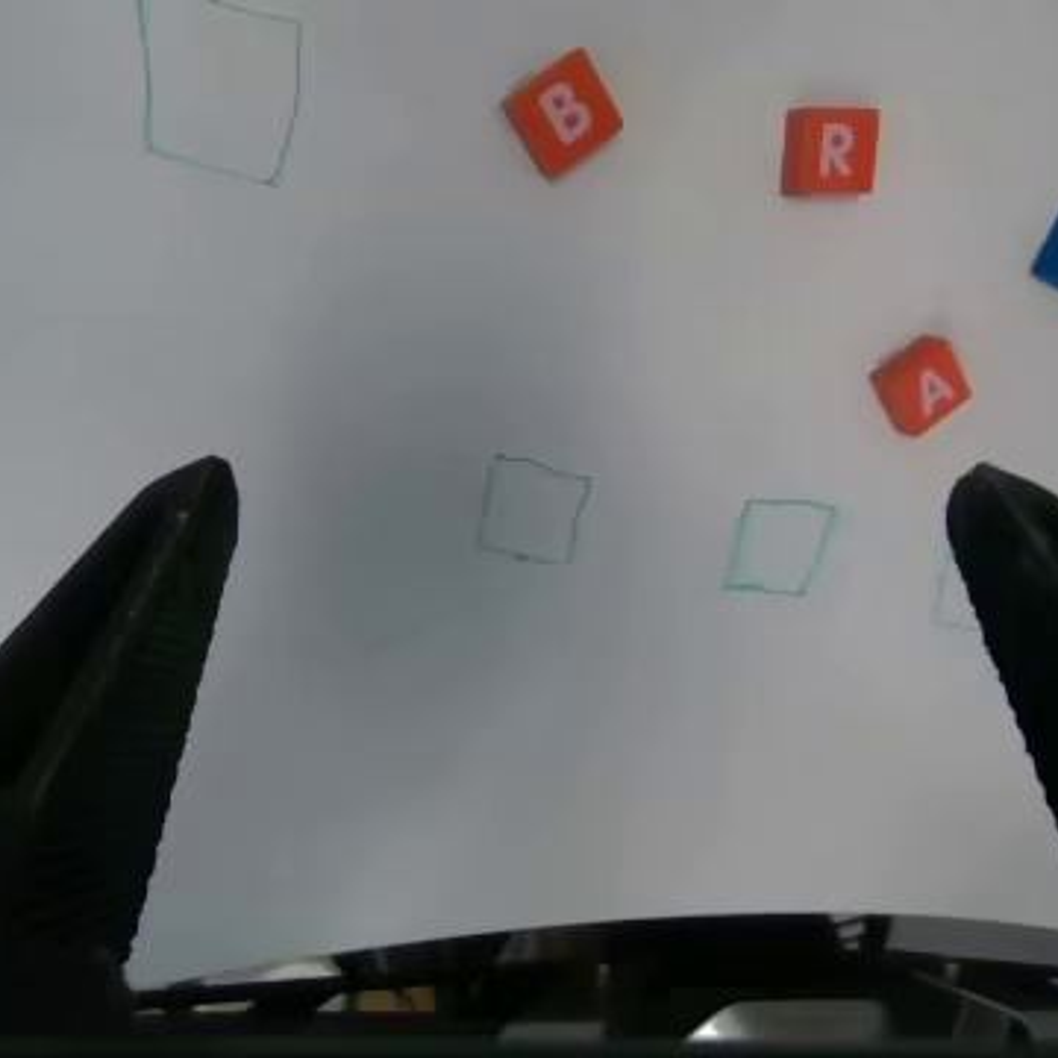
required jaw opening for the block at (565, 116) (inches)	1.3
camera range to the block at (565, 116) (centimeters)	31.4
